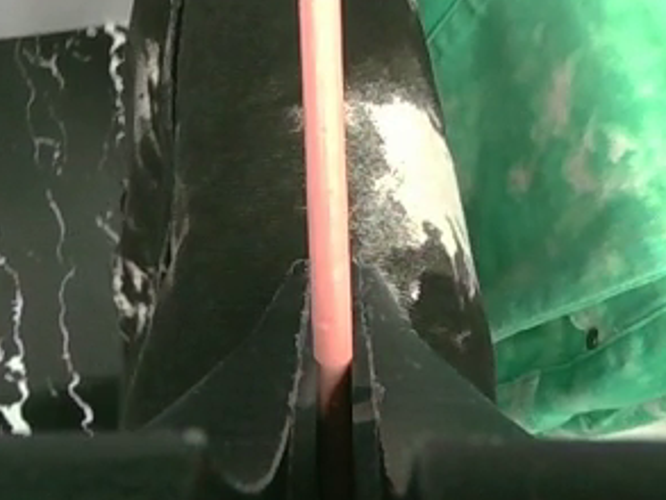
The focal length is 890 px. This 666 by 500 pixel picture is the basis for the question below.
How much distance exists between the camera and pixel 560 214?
0.289m

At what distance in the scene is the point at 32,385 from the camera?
53.9 cm

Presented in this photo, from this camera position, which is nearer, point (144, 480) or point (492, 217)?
point (144, 480)

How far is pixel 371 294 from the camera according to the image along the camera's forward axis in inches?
4.87

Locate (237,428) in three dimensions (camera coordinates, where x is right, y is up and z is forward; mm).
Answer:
(-9, -16, 82)

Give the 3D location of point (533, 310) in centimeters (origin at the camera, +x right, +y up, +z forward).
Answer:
(6.6, -2.0, 29.4)

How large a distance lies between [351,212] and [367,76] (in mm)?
30

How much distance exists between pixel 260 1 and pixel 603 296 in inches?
5.86

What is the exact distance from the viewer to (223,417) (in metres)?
0.085

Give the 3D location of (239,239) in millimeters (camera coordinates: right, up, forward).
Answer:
(-17, 2, 166)

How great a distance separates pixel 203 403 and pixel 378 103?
0.094 metres

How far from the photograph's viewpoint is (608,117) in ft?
0.920

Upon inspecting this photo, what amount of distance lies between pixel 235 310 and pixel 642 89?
0.570 ft

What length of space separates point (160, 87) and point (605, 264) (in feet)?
0.486

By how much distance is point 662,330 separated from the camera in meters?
0.263

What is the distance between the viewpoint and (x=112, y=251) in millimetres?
580

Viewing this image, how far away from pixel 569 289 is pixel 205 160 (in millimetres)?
150

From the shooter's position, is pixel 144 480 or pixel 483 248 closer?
pixel 144 480

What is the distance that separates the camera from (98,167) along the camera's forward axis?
1.982ft

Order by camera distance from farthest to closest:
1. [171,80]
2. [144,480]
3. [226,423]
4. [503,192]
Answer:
[503,192], [171,80], [226,423], [144,480]

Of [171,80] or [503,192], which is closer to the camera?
[171,80]

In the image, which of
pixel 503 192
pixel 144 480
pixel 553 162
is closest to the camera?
pixel 144 480

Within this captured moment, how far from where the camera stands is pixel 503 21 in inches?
12.74
